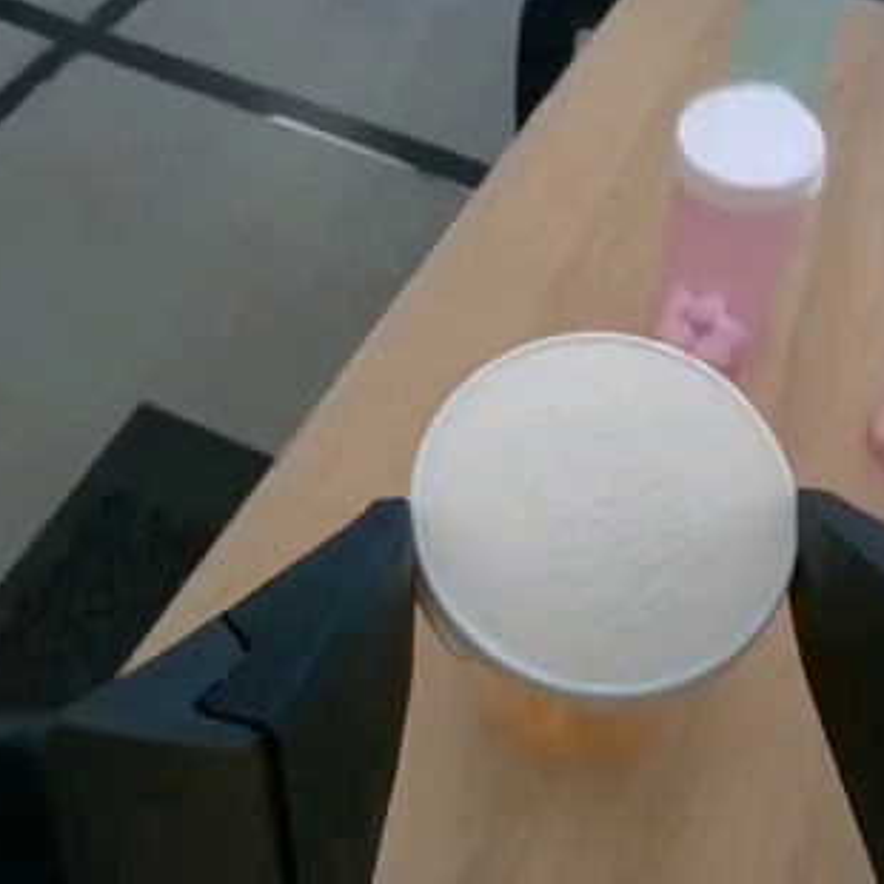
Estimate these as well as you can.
The white cap measures 0.04 m across.
The white cap sits 0.10 m from the camera.
